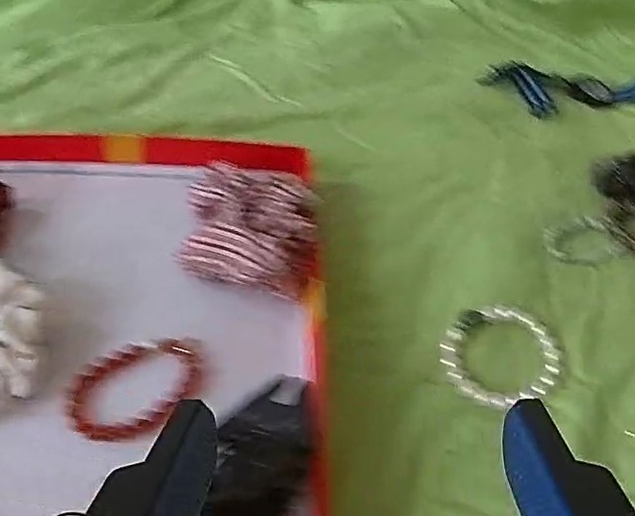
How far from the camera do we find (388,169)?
1.333ft

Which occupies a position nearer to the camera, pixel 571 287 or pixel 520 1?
pixel 571 287

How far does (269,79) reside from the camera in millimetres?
467

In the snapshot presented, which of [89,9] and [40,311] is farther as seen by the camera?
[89,9]

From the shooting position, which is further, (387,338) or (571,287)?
(571,287)

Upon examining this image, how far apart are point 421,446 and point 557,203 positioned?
0.713ft

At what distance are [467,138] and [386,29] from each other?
154mm

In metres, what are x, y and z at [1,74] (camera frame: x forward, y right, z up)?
(0.452, -0.282, 0.160)

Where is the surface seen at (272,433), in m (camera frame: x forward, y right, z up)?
(0.244, -0.020, -0.074)

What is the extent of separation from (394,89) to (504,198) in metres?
0.138

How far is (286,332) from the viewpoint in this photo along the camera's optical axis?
0.308m

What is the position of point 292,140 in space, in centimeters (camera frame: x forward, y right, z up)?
(42.1, -1.8, 8.5)

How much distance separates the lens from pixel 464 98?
18.52 inches

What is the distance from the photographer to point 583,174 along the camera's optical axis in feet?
1.389

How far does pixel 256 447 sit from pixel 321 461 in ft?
0.092

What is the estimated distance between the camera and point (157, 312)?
0.308 metres

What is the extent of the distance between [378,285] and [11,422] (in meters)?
0.215

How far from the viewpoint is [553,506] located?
8.0 centimetres

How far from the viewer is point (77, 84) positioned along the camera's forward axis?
1.482 ft

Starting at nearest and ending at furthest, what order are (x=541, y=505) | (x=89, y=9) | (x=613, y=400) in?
(x=541, y=505) → (x=613, y=400) → (x=89, y=9)

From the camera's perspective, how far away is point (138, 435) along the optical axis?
0.854 ft

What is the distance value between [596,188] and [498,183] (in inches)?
3.31

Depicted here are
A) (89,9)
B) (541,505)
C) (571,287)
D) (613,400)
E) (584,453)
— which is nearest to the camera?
(541,505)
